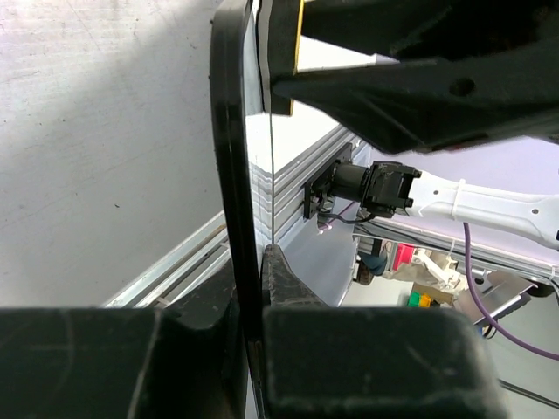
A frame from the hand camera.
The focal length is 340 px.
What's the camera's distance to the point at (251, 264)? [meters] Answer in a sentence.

The point at (251, 264) appears at a camera distance of 0.081 m.

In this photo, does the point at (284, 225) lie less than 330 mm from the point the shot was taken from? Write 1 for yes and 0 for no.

0

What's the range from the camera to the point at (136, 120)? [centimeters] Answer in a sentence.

Relative to the camera, the point at (136, 120) sits at a depth of 22.6 cm.

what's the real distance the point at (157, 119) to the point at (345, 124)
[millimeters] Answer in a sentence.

The estimated distance from the point at (345, 124) to the point at (157, 119) is 135 mm.

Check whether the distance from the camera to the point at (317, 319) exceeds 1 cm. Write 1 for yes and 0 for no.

1

